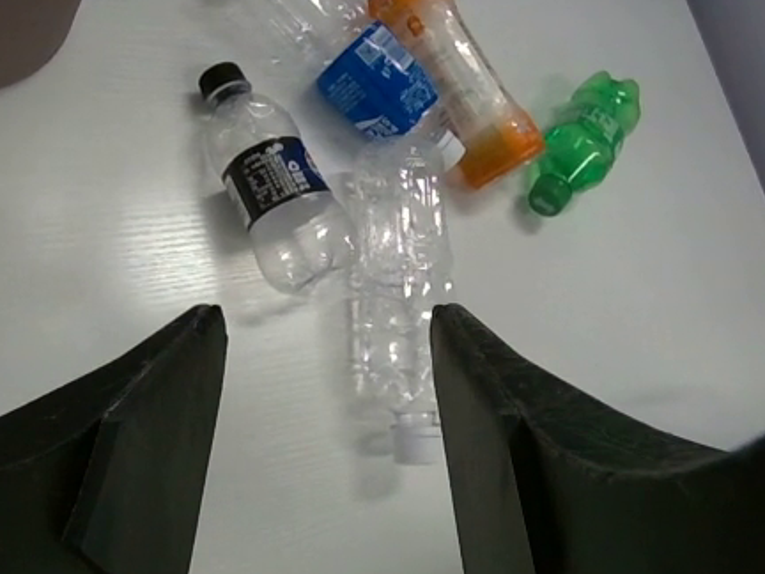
If a line-scan sensor read this frame column by column starting from the right edge, which would it capture first, the dark cap at [224, 77] or the orange bottle at [411, 2]?
the orange bottle

If someone looks at a mirrored copy of this photo, which side, left or right, should they search for the dark cap at [224, 77]?
right

